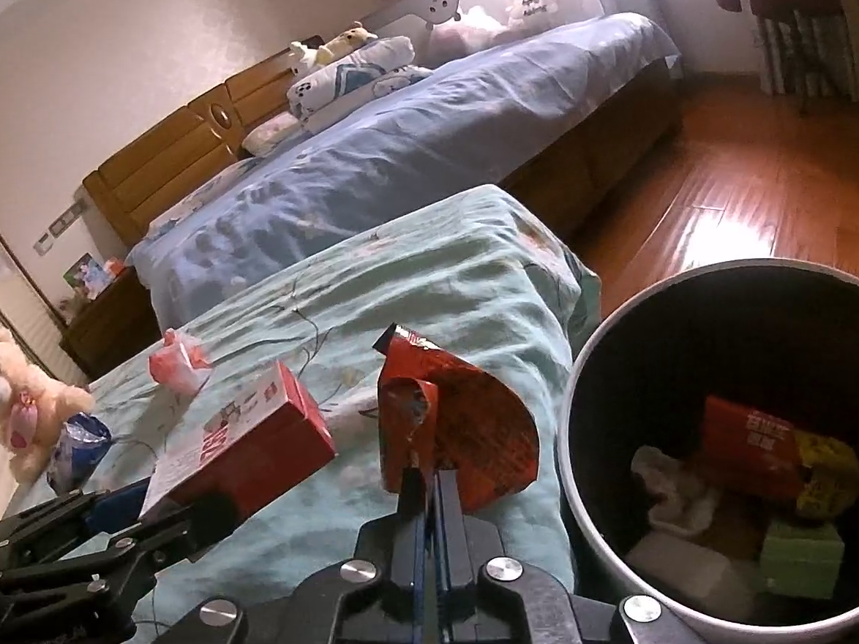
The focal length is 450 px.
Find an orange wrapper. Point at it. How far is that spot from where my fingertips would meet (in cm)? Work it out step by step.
Where the fingertips would meet: at (424, 491), depth ≈ 12.9 cm
Orange wrapper: at (446, 412), depth ≈ 13.7 cm
Ahead = object depth - fingertip depth = 13.7 - 12.9 = 0.8 cm
Right of the fingertips ≈ 0.7 cm
Down from the fingertips ≈ -2.3 cm
Distance = √(ahead² + right² + down²) = √(0.8² + 0.7² + (-2.3)²) = 2.5 cm
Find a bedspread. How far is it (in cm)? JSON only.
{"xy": [462, 129], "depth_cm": 70.1}
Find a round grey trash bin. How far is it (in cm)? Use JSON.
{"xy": [804, 343], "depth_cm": 18.0}
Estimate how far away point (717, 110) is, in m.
1.255
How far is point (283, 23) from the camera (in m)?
2.004
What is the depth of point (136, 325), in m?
1.825
